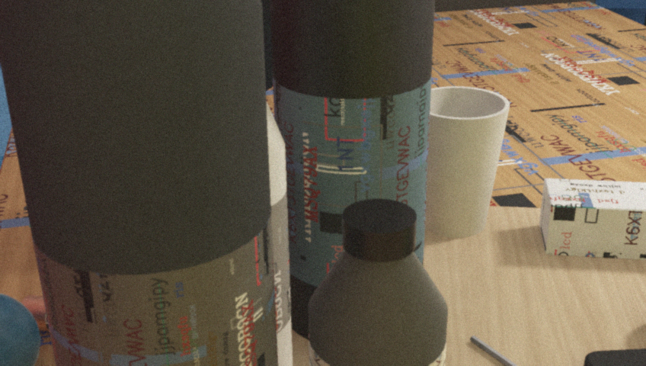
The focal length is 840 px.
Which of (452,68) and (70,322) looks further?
(452,68)

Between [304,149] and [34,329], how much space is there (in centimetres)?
17.5

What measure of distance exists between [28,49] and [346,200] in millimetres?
231

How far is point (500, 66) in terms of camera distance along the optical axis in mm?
980

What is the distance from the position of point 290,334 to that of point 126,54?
0.25m

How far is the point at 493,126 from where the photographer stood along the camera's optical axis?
569 mm

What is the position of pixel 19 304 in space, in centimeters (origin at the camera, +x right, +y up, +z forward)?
(-16.5, -6.6, 45.4)

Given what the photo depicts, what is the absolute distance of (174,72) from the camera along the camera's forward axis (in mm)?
250

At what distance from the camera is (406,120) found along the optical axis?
441mm

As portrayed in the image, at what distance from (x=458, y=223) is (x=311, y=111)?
0.688 ft

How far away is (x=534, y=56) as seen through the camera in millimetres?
1017

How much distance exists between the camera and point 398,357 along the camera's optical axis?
33.1 cm

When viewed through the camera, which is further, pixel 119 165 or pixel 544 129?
pixel 544 129

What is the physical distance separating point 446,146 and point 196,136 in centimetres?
33.6

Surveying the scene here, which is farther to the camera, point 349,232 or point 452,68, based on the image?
point 452,68

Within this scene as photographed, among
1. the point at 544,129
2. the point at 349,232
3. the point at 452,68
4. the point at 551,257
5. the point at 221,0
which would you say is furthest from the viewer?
the point at 452,68

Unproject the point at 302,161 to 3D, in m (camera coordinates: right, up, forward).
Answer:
(-0.011, 0.012, 0.451)

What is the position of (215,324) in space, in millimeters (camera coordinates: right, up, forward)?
(-37, -49, 292)

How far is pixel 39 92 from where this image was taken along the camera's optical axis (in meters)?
0.25

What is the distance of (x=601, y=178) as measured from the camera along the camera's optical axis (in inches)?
27.60

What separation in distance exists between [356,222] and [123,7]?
13.2 centimetres

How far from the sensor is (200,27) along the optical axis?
0.821 ft

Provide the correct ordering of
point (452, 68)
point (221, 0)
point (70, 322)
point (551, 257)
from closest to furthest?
point (221, 0)
point (70, 322)
point (551, 257)
point (452, 68)
